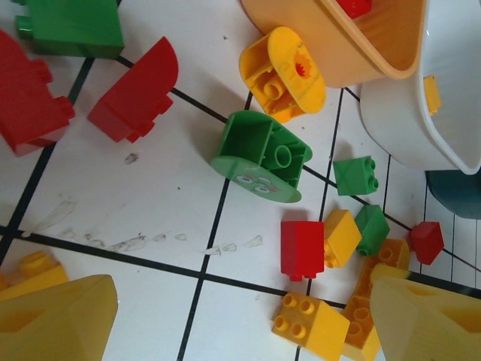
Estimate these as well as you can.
If objects are stored in an array ordered by image column, with index 0 at the left, which gets index 0: the red lego located at (124, 113) or the yellow lego located at (279, 71)? the red lego
If a plan requires the red lego located at (124, 113) to be right of the gripper in the camera view, is that requirement met? no
If the yellow lego located at (279, 71) were moved to exactly where the red lego located at (124, 113) is, would it look bigger in the photo? yes
